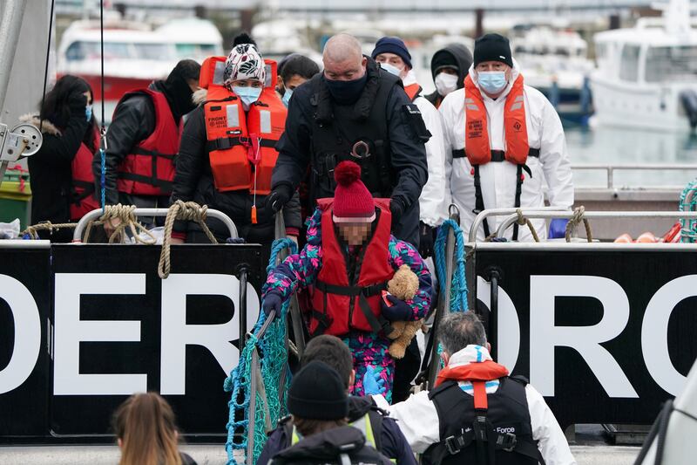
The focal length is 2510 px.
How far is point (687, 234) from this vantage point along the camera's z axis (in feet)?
53.7

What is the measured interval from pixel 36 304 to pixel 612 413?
312cm

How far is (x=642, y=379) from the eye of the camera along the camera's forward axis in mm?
13414

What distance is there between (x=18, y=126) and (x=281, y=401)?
221cm

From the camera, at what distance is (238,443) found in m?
13.2

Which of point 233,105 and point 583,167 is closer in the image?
point 233,105

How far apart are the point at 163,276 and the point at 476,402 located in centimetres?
289

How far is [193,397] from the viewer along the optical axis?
13.4 metres

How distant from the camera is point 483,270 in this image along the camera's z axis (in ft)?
43.8

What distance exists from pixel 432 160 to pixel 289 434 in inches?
266

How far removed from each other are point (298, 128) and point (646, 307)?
2335 millimetres

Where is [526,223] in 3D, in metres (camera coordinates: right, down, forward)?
(1.01, -0.05, 14.25)

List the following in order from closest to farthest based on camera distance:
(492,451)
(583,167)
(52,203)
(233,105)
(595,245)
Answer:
(492,451) < (595,245) < (233,105) < (52,203) < (583,167)

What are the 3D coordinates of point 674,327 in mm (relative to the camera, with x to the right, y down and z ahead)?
(1735, 505, 13375)

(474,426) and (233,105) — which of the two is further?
(233,105)

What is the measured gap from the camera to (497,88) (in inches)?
648

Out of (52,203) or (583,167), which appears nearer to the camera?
(52,203)

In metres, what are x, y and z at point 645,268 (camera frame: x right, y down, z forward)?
(1.58, 0.19, 13.37)

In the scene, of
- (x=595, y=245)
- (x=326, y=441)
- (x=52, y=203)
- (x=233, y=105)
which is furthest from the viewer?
(x=52, y=203)

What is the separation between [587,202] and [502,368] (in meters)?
13.0

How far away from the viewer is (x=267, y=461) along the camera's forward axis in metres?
9.26

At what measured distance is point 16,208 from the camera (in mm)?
20156

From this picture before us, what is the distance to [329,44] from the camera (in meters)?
13.8
